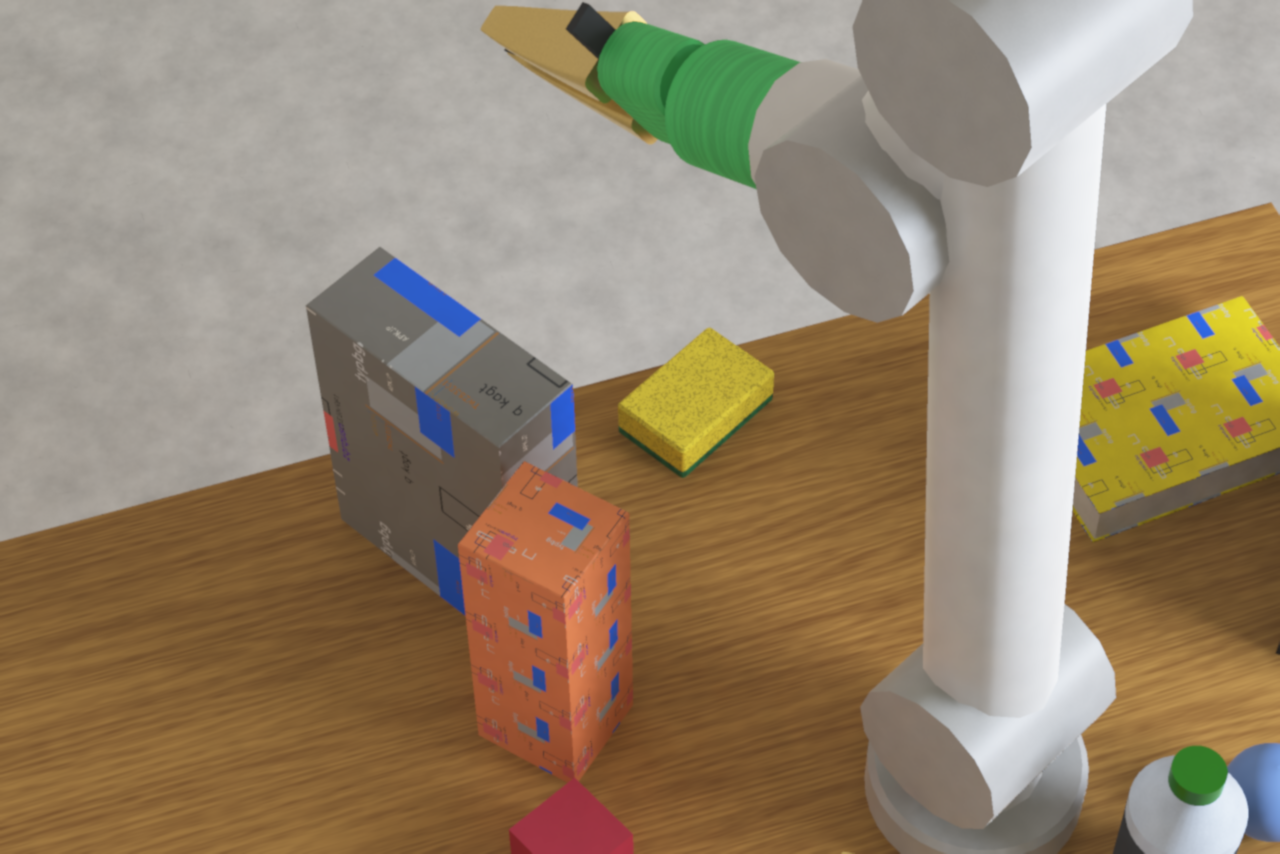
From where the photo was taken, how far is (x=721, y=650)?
5.426 feet

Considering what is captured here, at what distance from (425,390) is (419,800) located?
0.837 feet

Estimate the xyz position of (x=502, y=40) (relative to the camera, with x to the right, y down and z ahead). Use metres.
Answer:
(-0.073, -0.206, 1.442)

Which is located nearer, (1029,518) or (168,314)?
(1029,518)

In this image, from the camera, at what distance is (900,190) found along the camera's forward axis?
46.82 inches

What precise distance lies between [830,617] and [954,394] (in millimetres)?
410

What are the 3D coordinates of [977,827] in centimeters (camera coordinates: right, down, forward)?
(18.7, 22.2, 149.8)

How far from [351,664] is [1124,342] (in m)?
0.540

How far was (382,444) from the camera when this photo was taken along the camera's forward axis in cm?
159.3

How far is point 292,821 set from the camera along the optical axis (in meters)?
1.585

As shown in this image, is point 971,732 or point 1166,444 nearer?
point 971,732

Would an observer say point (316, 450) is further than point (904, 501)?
Yes

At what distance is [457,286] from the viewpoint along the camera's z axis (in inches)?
112.75

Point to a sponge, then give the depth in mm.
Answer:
[695, 402], 1732 mm

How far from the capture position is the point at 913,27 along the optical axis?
110.6cm

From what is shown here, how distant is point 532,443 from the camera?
59.51 inches

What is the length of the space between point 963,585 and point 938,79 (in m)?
0.352

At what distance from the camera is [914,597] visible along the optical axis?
1.676m
